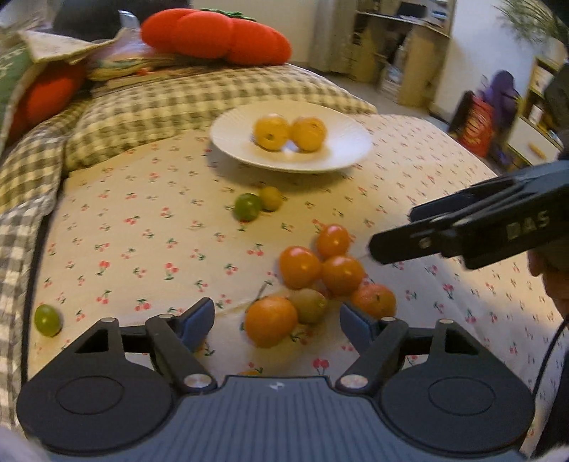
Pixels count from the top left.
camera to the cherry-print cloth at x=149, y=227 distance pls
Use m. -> around 0.259m
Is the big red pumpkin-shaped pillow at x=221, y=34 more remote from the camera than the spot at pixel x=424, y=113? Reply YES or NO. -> NO
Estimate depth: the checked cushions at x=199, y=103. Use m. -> around 0.376m
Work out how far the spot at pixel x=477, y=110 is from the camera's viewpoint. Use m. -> around 1.117m
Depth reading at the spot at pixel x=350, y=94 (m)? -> around 0.482m
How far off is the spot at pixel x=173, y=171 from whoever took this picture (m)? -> around 0.325m
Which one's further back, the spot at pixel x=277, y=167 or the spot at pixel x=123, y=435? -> the spot at pixel x=277, y=167
